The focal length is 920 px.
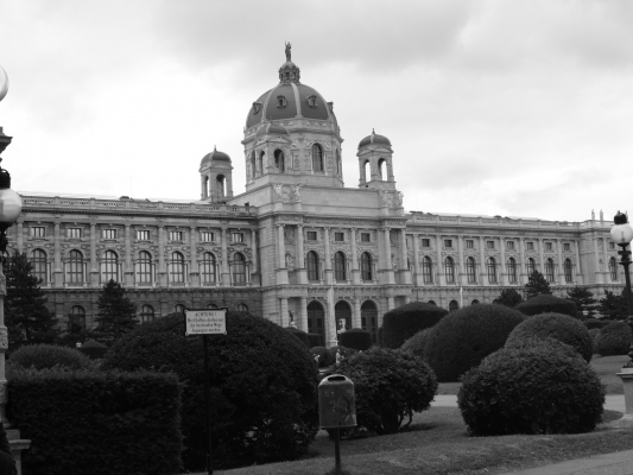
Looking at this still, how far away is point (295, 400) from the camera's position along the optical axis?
15.7 metres

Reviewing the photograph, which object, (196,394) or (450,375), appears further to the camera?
(450,375)

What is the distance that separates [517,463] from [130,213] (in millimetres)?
69320

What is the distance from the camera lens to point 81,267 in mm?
77524

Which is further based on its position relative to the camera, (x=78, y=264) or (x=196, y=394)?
(x=78, y=264)

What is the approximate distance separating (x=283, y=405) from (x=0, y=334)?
6193 mm

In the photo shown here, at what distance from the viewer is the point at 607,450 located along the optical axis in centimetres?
1461

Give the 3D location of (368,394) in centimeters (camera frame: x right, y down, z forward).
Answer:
(104, 313, 1831)

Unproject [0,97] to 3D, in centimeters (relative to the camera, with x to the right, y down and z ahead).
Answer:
(-368, -162, 1070)

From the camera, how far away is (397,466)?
42.4 feet

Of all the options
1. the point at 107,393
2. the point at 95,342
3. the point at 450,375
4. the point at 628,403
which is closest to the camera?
the point at 107,393

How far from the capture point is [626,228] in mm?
18872

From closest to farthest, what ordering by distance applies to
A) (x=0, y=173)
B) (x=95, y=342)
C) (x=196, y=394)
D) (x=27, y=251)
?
(x=0, y=173)
(x=196, y=394)
(x=95, y=342)
(x=27, y=251)

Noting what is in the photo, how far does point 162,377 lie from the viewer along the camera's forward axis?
12.7 meters

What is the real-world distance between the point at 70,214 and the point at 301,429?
212 ft

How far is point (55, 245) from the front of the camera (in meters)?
76.0

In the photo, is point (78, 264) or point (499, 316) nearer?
point (499, 316)

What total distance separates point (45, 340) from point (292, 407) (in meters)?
47.0

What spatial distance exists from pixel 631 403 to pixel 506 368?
264 centimetres

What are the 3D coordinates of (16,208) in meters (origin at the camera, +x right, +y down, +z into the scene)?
(-3.25, -0.31, 9.94)

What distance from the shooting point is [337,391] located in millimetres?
12571

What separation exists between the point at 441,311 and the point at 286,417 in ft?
97.9

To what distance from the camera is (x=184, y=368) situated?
15.1 meters
